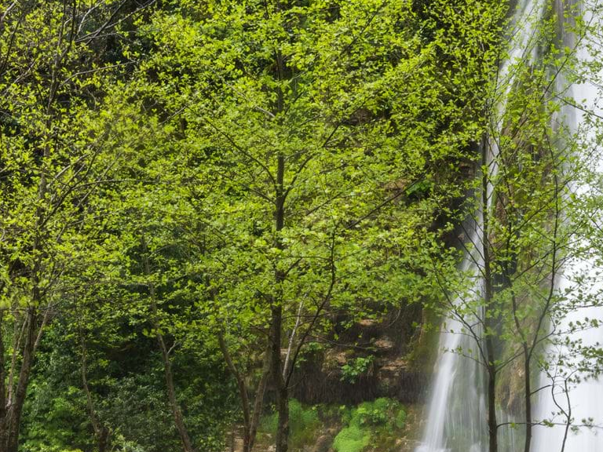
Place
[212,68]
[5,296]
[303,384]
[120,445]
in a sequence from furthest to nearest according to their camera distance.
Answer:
[303,384] > [120,445] > [212,68] > [5,296]

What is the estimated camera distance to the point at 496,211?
522 inches

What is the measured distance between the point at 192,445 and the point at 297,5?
956 centimetres

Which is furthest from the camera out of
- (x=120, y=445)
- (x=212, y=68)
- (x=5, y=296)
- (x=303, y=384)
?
(x=303, y=384)

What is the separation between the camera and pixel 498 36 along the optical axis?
11.5 meters

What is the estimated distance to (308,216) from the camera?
36.5 feet

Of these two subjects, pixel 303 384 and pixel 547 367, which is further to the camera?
pixel 303 384

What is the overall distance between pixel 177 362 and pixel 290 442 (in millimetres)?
3554

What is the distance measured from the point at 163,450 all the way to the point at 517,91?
11.0 meters

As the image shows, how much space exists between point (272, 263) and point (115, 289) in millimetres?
5205

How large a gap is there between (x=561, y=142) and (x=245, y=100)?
6.34 metres

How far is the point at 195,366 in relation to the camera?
2046cm

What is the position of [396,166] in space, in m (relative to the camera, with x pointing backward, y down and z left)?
(-12.39, -0.80, -1.28)

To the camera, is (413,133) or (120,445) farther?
(120,445)

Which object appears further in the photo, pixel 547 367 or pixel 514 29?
pixel 514 29

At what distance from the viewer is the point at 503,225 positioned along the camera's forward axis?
35.6 feet

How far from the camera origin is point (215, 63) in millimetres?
12074

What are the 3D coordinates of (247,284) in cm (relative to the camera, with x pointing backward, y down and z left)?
(-1207, 74, 66)

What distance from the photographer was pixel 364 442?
20.6m

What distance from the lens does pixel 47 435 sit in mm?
20229

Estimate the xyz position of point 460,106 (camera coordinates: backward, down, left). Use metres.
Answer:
(-13.01, -1.70, -2.27)

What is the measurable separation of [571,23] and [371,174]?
3.16 metres

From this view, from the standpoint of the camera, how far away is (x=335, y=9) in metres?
15.6
